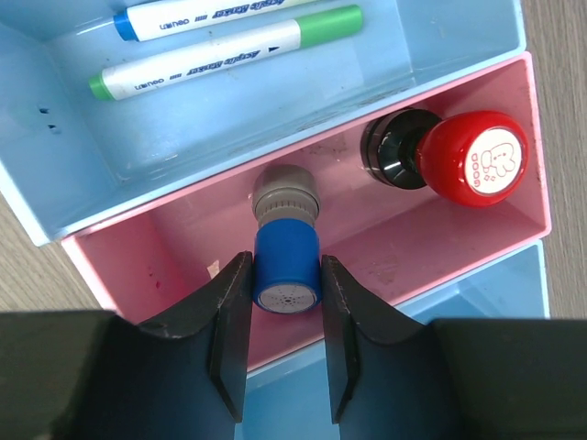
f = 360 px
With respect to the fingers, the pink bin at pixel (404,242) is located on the right.
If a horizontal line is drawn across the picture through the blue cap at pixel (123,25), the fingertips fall below it.
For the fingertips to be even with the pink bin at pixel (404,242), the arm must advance 2.3 cm.
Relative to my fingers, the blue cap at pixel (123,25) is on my left.
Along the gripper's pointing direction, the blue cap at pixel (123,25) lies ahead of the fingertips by 7.1 cm.
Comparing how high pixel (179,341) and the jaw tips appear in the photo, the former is lower.
